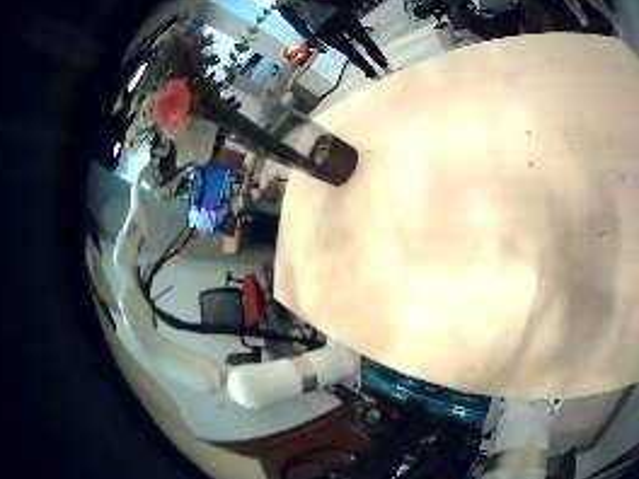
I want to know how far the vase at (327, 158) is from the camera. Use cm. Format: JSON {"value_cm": 39.3}
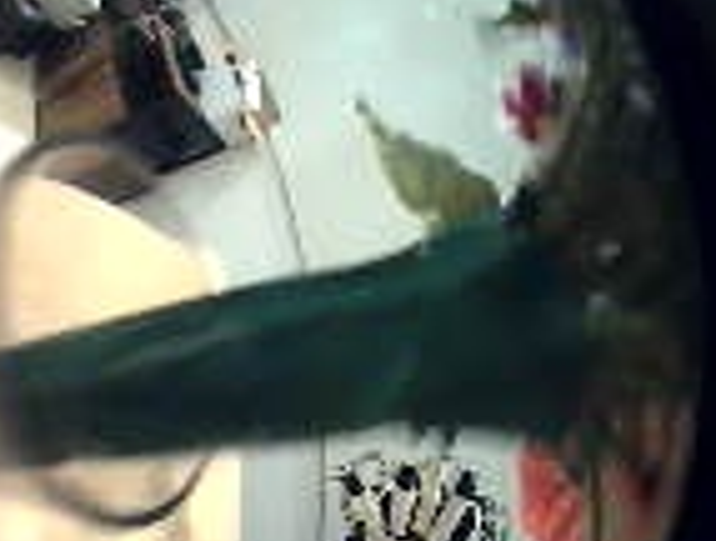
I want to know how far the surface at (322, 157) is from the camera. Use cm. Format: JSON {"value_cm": 155.8}
